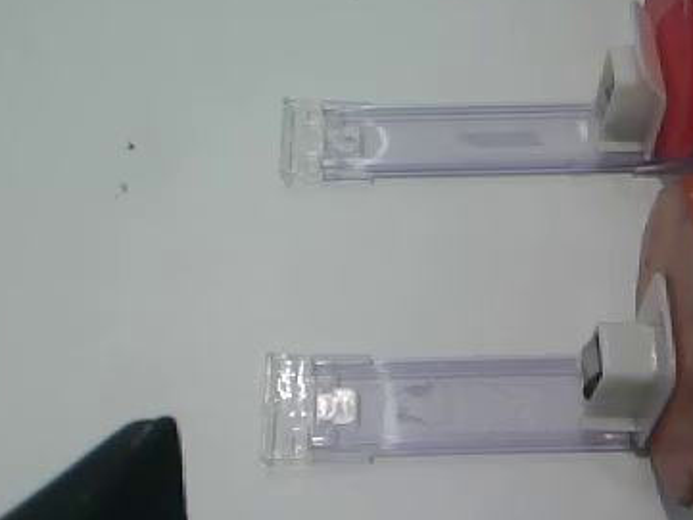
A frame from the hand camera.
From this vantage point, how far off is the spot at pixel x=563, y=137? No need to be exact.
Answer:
38cm
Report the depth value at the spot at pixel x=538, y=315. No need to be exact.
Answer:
34cm
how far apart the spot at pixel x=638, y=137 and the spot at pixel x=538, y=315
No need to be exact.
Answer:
8cm
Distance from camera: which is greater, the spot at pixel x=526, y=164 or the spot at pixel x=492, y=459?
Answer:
the spot at pixel x=526, y=164
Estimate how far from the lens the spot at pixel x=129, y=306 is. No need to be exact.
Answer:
35cm
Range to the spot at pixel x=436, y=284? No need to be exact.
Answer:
35cm
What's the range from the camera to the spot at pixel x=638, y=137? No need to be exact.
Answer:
36cm
